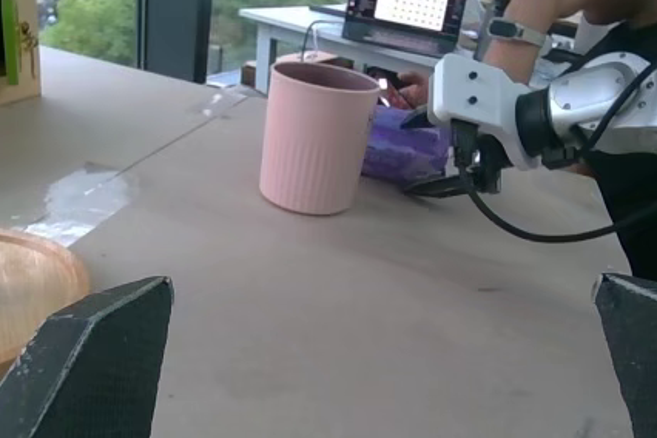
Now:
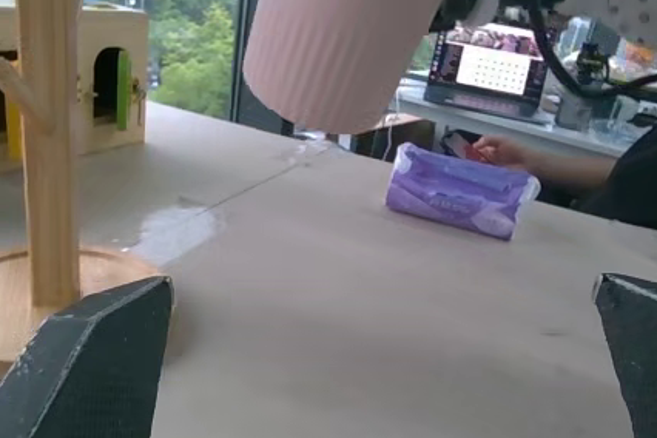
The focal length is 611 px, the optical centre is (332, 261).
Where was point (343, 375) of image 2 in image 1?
[279, 358]
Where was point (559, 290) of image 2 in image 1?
[491, 245]
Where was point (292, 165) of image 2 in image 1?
[208, 118]
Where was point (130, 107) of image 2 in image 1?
[21, 56]
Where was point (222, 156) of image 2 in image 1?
[131, 109]
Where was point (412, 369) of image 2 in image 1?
[351, 345]
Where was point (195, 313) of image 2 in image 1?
hidden
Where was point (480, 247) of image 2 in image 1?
[410, 201]
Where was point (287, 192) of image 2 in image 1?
[205, 148]
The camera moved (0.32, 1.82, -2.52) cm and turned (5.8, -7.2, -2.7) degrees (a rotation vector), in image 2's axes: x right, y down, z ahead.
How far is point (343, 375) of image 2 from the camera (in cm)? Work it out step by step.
In image 1: (279, 358)
Lens distortion: small
Corrected for the turn = (279, 358) rotated by (-5.8, 7.2, 2.7) degrees = (350, 421)
Disparity in y = 421 - 375 = 46 px
Pixels from centre = 421 - 261 = 160 px
Depth = (focal length * move down - pixels from centre * move ahead) / disparity = (611 * 1.82 - 160 * (-2.52)) / 46 = (1112.02 - (-403.2)) / 46 = 1515.22 / 46 = 32.9 cm
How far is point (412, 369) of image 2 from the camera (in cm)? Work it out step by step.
In image 1: (351, 345)
Lens distortion: small
Corrected for the turn = (351, 345) rotated by (-5.8, 7.2, 2.7) degrees = (424, 413)
Disparity in y = 413 - 369 = 44 px
Pixels from centre = 413 - 261 = 152 px
Depth = (focal length * move down - pixels from centre * move ahead) / disparity = (611 * 1.82 - 152 * (-2.52)) / 44 = (1112.02 - (-383.04)) / 44 = 1495.06 / 44 = 34.0 cm
